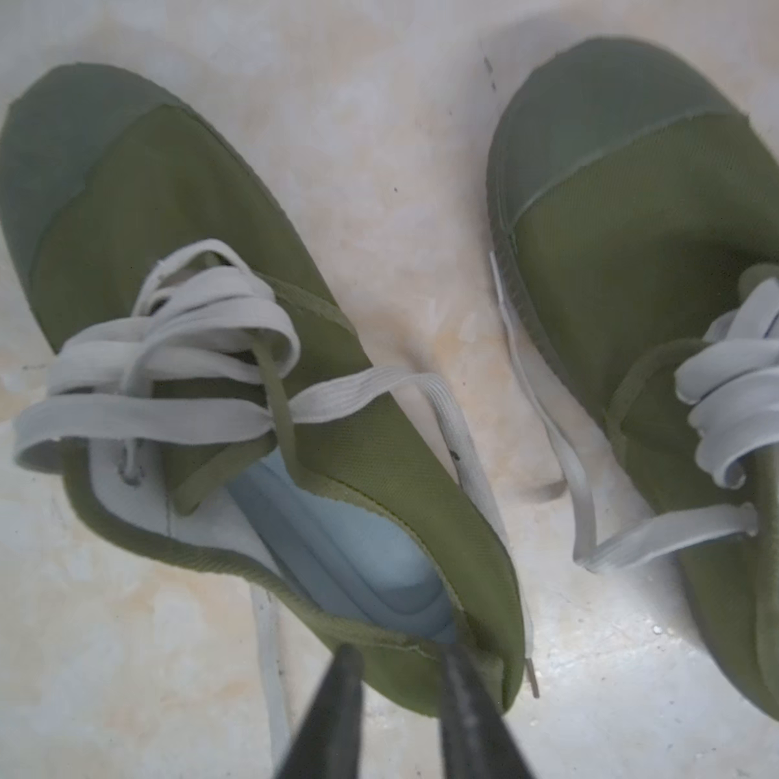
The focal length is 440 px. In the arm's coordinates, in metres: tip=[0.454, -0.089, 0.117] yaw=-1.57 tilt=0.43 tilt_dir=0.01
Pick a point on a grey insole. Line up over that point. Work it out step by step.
Grey insole: at (405, 598)
Spot straight below the gripper: (385, 547)
Gap right in the image: about 0.007 m
Gap up in the image: about -0.019 m
Image right, in the arm's axes = (cos(yaw), sin(yaw)) = (cos(-1.57), sin(-1.57)) = (0.001, -1.000)
Image up, in the arm's axes = (-sin(yaw), cos(yaw)) = (1.000, 0.001)
Move = gap right * image right + gap up * image up = 0.007 * (0.001, -1.000) + (-0.019) * (1.000, 0.001) = (-0.019, -0.007) m
Goal = tip + move = (0.454, -0.089) + (-0.019, -0.007) = (0.435, -0.096) m
Length of the move = sqrt((-0.019)^2 + (-0.007)^2) = 0.02025 m
Lined up already (within 0.02 m)? 0.02025 >= 0.02, so no
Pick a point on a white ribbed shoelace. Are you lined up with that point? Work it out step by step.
White ribbed shoelace: at (198, 312)
Spot straight below the gripper: (385, 547)
Gap right in the image: about -0.047 m
Gap up in the image: about 0.072 m
Image right, in the arm's axes = (cos(yaw), sin(yaw)) = (cos(-1.57), sin(-1.57)) = (0.001, -1.000)
Image up, in the arm's axes = (-sin(yaw), cos(yaw)) = (1.000, 0.001)
Move = gap right * image right + gap up * image up = -0.047 * (0.001, -1.000) + 0.072 * (1.000, 0.001) = (0.072, 0.047) m
Goal = tip + move = (0.454, -0.089) + (0.072, 0.047) = (0.526, -0.042) m
Length of the move = sqrt(0.072^2 + 0.047^2) = 0.086 m
Lined up (within 0.02 m)? 0.086 >= 0.02, so no
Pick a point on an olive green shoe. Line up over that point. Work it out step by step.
Olive green shoe: at (682, 301)
Spot straight below the gripper: (385, 547)
Gap right in the image: about 0.098 m
Gap up in the image: about 0.081 m
Image right, in the arm's axes = (cos(yaw), sin(yaw)) = (cos(-1.57), sin(-1.57)) = (0.001, -1.000)
Image up, in the arm's axes = (-sin(yaw), cos(yaw)) = (1.000, 0.001)
Move = gap right * image right + gap up * image up = 0.098 * (0.001, -1.000) + 0.081 * (1.000, 0.001) = (0.081, -0.098) m
Goal = tip + move = (0.454, -0.089) + (0.081, -0.098) = (0.535, -0.187) m
Length of the move = sqrt(0.081^2 + (-0.098)^2) = 0.127 m
Lined up already (within 0.02 m)? 0.127 >= 0.02, so no
